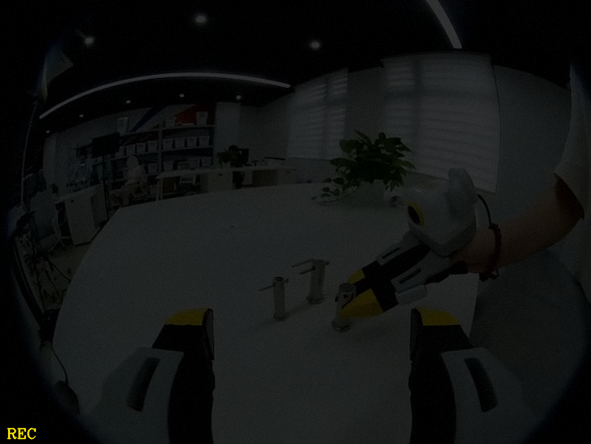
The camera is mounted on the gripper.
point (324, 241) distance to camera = 47.7 centimetres
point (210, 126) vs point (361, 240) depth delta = 364.2 centimetres
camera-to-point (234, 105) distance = 447.3 centimetres
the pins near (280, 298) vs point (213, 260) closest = The pins near (280, 298)
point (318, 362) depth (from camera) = 17.4 centimetres
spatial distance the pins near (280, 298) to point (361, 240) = 33.3 centimetres
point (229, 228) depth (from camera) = 51.3 centimetres
